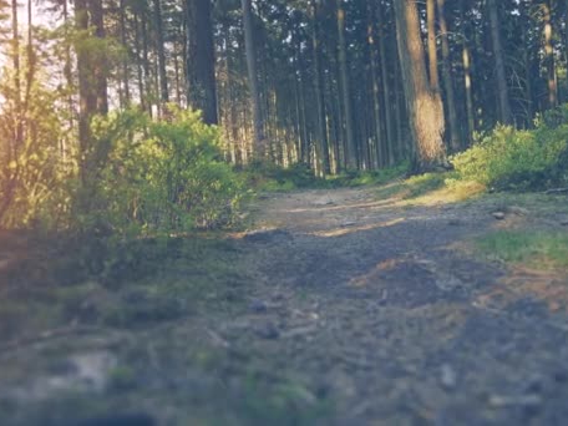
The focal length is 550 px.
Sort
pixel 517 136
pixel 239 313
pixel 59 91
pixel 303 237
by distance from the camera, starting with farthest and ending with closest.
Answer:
pixel 517 136, pixel 303 237, pixel 59 91, pixel 239 313

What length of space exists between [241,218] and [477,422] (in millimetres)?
5893

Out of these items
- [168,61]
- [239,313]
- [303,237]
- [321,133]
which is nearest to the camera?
[239,313]

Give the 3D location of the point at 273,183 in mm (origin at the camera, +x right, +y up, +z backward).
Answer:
(-362, 973, -18237)

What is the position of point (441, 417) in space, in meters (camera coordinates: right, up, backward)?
(0.58, -0.76, -2.08)

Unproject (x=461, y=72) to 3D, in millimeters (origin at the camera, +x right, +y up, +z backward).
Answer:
(11057, 8767, -35153)

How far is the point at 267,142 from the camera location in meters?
20.8

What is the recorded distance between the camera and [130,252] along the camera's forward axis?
4.22 m

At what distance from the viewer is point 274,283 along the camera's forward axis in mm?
4419

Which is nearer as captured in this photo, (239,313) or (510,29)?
(239,313)

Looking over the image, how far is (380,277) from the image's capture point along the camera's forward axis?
436 centimetres

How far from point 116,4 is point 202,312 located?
20784mm

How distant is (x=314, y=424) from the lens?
196 centimetres

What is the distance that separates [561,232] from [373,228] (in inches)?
83.8

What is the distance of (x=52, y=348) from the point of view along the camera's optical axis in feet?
7.49

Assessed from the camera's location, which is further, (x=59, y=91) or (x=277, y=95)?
(x=277, y=95)

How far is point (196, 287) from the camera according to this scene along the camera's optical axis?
3.90m

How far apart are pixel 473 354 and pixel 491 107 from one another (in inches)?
1479

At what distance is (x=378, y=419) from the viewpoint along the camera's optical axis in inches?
81.6

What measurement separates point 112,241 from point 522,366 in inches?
119

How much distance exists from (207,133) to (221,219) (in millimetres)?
1377

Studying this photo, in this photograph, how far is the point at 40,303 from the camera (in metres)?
2.87

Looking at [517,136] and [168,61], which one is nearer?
[517,136]
